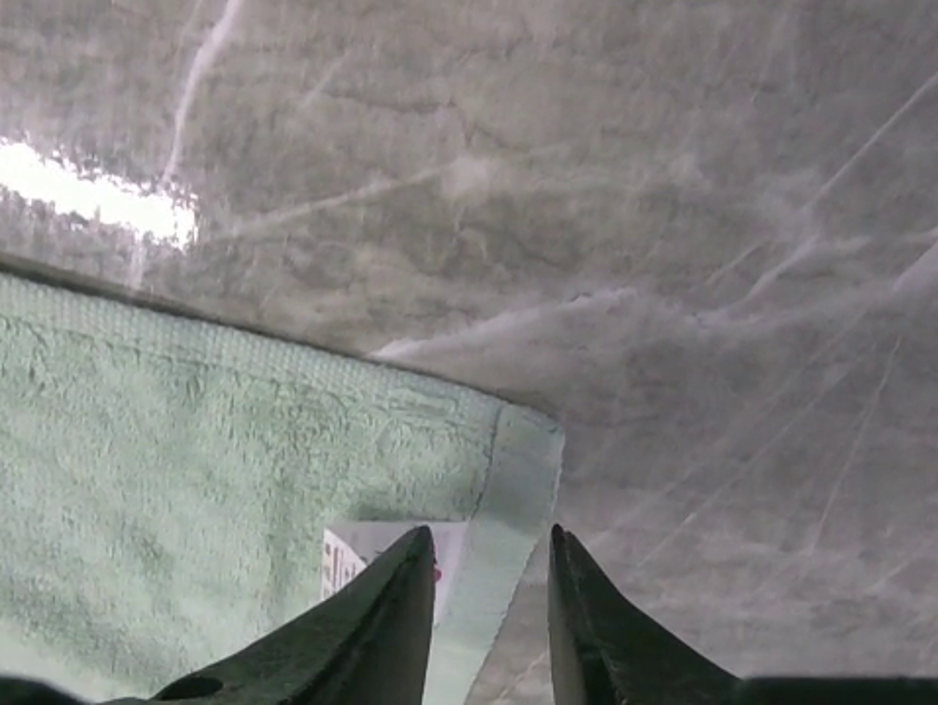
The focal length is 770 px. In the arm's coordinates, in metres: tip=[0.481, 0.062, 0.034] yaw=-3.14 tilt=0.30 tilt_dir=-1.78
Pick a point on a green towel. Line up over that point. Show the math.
Green towel: at (110, 482)
Going straight down, the gripper lands at: (486, 494)
Gap right in the picture: about -0.077 m
Gap up in the picture: about 0.007 m
Picture right, in the arm's axes = (cos(yaw), sin(yaw)) = (cos(-3.14), sin(-3.14)) = (-1.000, -0.002)
Picture up, in the arm's axes = (-sin(yaw), cos(yaw)) = (0.002, -1.000)
Move = gap right * picture right + gap up * picture up = -0.077 * (-1.000, -0.002) + 0.007 * (0.002, -1.000) = (0.077, -0.007) m
Target = tip + move = (0.481, 0.062) + (0.077, -0.007) = (0.558, 0.055) m
Length of the move = sqrt(0.077^2 + (-0.007)^2) = 0.077 m
Lined up already (within 0.02 m)? 0.077 >= 0.02, so no
